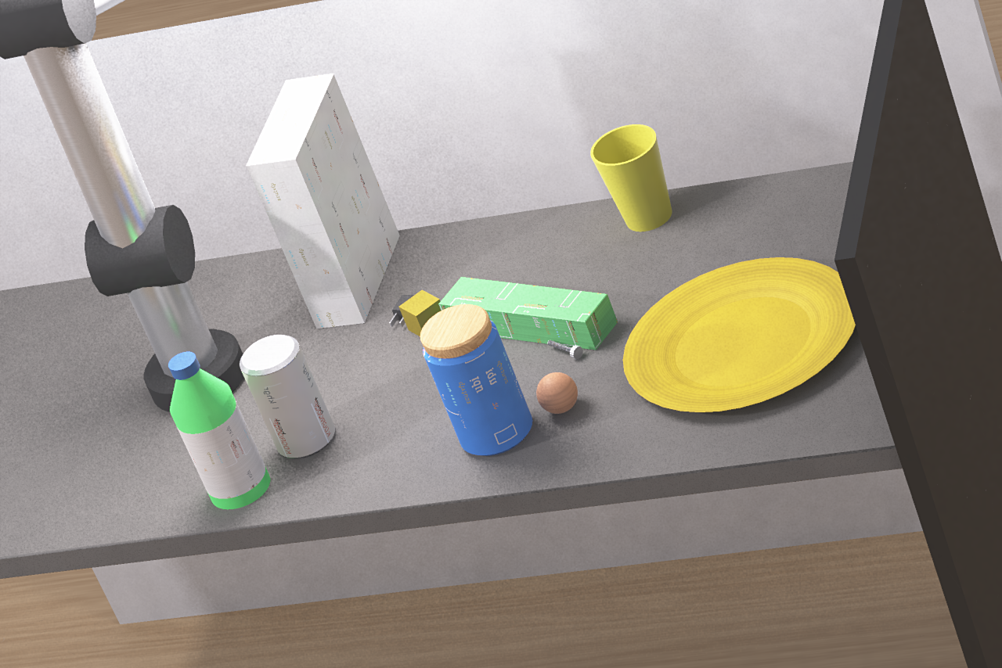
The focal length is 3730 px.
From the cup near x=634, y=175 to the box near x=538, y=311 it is 0.20 meters.
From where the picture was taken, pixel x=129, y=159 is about 3.94 meters away.
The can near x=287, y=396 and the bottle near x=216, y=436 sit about 0.09 meters from each other.
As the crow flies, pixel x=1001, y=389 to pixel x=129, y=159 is 0.97 meters.
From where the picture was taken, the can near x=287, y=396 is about 3.88 meters away.
